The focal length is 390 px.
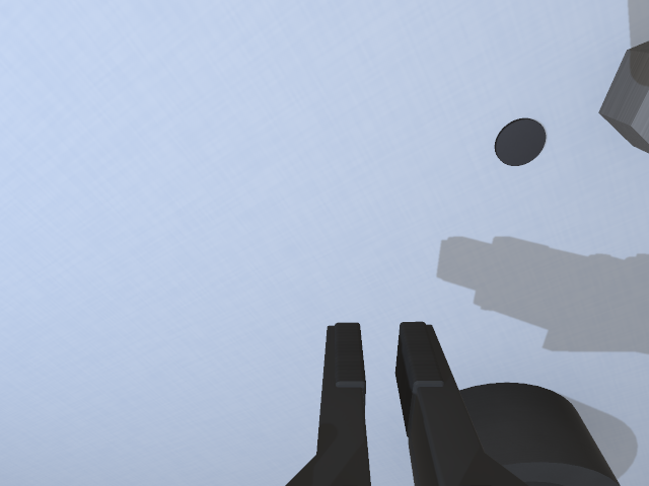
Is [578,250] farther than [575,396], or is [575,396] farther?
[575,396]

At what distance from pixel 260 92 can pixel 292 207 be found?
0.167ft

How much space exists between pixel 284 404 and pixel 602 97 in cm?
23.3

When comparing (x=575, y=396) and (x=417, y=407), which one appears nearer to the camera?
(x=417, y=407)

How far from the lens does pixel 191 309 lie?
0.21 m

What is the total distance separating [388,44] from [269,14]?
45 millimetres

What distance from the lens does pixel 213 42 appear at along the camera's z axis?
146mm

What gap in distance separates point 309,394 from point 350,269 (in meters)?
0.10

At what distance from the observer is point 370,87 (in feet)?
0.50

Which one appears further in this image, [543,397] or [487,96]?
[543,397]

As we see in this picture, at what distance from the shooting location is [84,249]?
19.7 centimetres

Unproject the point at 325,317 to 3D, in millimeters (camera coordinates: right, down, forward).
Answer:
(0, 41, 213)

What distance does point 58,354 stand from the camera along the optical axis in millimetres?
238

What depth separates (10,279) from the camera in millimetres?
209

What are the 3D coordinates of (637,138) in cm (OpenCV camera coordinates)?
(11.5, -3.8, 14.3)

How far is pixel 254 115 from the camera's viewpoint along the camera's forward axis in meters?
0.16

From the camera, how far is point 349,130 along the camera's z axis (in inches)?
6.31
